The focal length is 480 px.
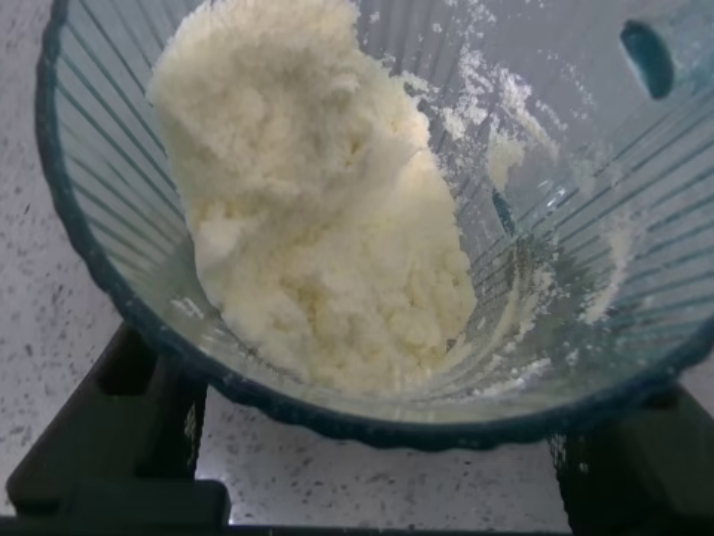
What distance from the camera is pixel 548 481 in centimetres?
21.4

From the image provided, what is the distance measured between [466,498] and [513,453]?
28 millimetres

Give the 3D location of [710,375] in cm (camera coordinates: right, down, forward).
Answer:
(16.8, 5.1, 23.8)

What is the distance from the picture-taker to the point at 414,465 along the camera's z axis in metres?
0.203

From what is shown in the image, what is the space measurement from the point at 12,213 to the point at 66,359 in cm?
6.3

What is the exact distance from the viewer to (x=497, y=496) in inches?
8.18

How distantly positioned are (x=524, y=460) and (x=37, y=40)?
276 mm

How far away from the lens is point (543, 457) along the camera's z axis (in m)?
0.215

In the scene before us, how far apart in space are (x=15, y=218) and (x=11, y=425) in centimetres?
8.0

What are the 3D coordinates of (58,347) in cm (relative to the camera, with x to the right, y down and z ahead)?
(-11.7, 3.1, 18.1)

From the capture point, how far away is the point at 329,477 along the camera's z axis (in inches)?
7.67

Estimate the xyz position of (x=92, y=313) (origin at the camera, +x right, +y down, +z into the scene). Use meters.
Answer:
(-0.105, 0.018, 0.185)

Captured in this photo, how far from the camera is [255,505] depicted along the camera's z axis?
187 mm

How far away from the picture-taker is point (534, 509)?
0.690 feet

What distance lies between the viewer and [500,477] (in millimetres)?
209

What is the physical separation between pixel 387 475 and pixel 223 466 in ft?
0.219

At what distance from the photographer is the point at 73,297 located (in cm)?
18.5
